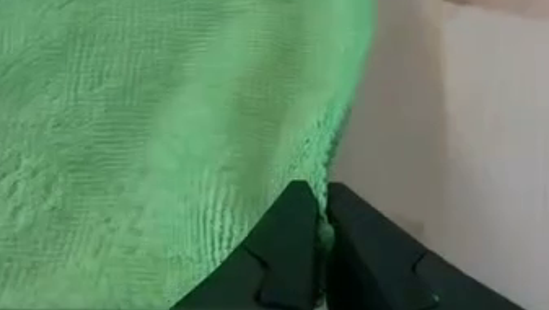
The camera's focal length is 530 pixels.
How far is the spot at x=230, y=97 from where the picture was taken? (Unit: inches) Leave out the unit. 5.4
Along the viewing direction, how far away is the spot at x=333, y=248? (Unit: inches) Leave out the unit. 3.5
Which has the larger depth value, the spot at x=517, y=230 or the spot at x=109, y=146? spot at x=517, y=230
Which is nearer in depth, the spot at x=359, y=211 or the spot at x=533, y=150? spot at x=359, y=211
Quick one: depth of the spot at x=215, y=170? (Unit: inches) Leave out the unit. 5.2
